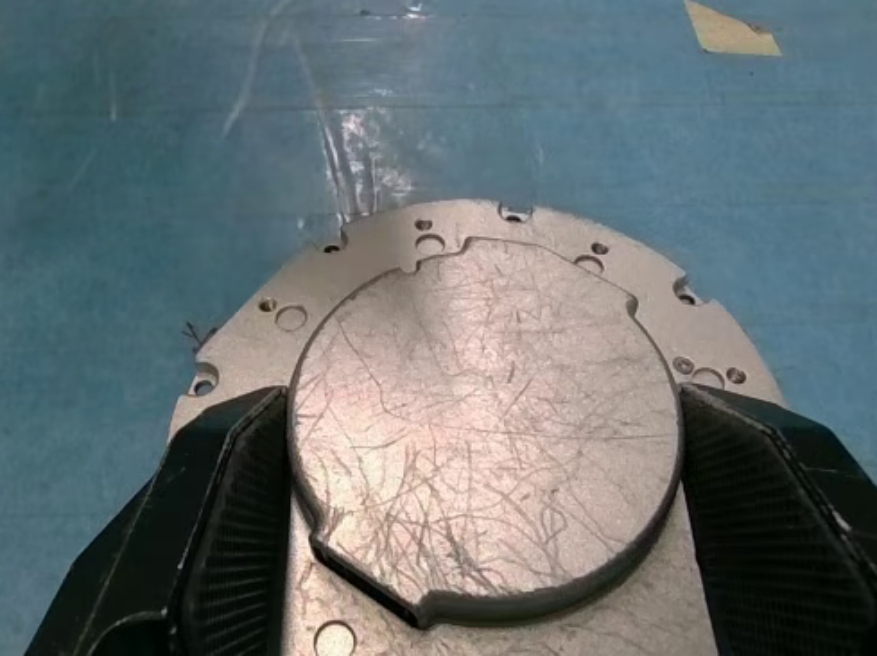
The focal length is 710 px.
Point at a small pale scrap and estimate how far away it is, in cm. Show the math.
Position in the image: (723, 34)
Opposite edges: (692, 23), (778, 55)
Apparent size = √((778 - 692)² + (55 - 23)²) = 92 px
True size ≈ 2.8 cm
Depth = focal length × true size / apparent size = 710 × 2.8 / 92 = 21.6 cm
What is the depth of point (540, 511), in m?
0.09
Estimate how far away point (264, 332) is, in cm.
11.4
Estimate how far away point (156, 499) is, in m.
0.07
